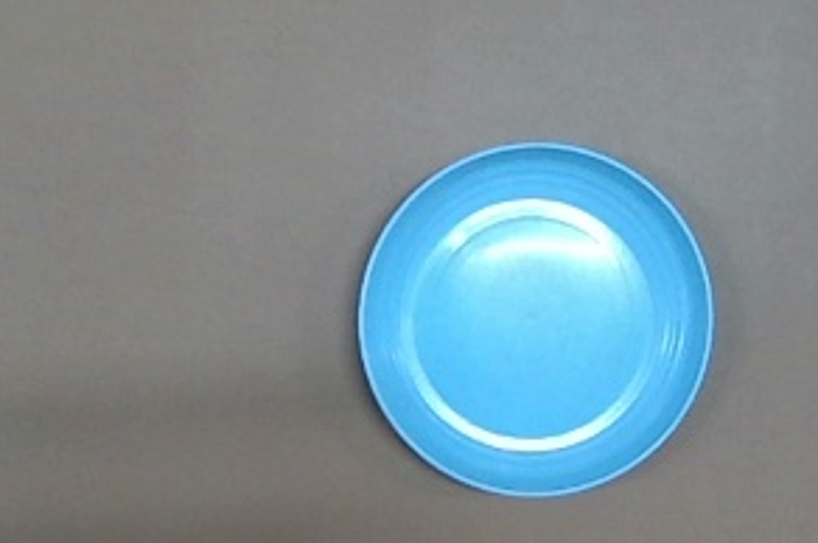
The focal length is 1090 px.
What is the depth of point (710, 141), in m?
0.62
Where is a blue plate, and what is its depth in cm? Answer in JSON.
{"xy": [533, 309], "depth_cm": 62.0}
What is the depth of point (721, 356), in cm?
62.9
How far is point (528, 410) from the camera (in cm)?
62.6
